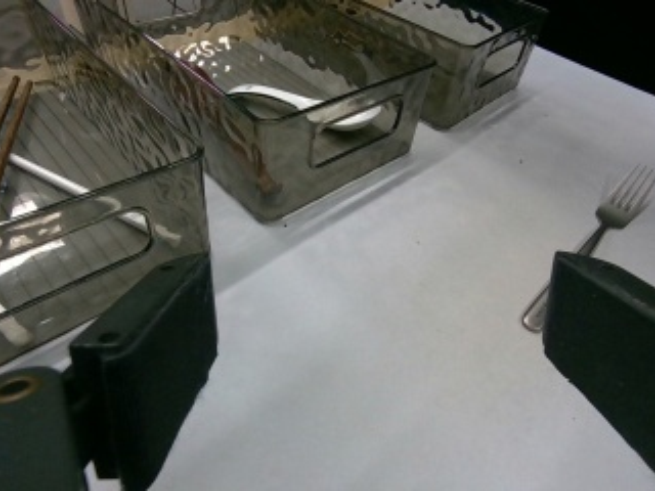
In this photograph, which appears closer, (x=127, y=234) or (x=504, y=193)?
(x=127, y=234)

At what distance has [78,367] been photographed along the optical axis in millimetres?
66

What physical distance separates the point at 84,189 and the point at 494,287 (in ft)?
0.875

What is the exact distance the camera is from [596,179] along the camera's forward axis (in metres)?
0.364

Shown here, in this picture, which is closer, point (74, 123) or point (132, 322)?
point (132, 322)

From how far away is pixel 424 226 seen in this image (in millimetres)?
303

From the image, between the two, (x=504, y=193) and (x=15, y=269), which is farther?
(x=504, y=193)

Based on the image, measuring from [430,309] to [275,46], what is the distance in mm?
317

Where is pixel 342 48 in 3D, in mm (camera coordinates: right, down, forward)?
(13, -165, 368)

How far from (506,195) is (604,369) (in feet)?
0.923

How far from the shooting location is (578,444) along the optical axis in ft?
0.679

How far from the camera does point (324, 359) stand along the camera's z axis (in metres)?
0.227

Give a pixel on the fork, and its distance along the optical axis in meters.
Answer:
[617, 205], 0.329 meters

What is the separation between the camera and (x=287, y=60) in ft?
1.413

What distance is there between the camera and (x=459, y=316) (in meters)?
0.254

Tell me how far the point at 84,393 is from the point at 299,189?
229mm

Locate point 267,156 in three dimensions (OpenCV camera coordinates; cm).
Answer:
(-3.3, -5.0, 25.0)

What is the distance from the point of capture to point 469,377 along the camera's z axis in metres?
0.227
